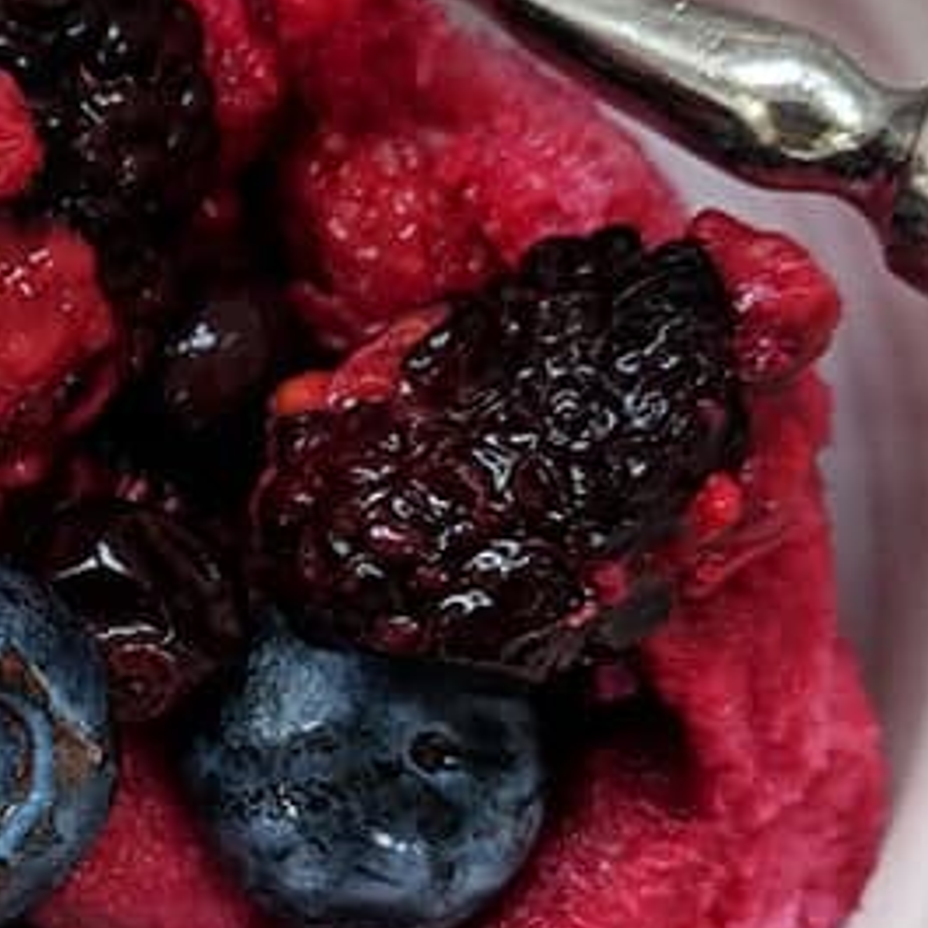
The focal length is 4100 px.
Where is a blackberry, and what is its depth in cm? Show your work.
Position in the image: (513, 464)
Edge pixels: (295, 625), (730, 302)
Size in pixels = √((730 − 295)² + (625 − 302)²) = 542 px
True size ≈ 2.3 cm
Depth = focal length × true size ÷ size in pixels = 4100 × 2.3 ÷ 542 = 17.4 cm
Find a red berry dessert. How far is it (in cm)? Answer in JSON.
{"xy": [162, 614], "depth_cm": 18.1}
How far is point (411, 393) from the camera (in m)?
0.181
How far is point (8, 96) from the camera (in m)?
0.177
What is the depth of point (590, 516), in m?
0.176
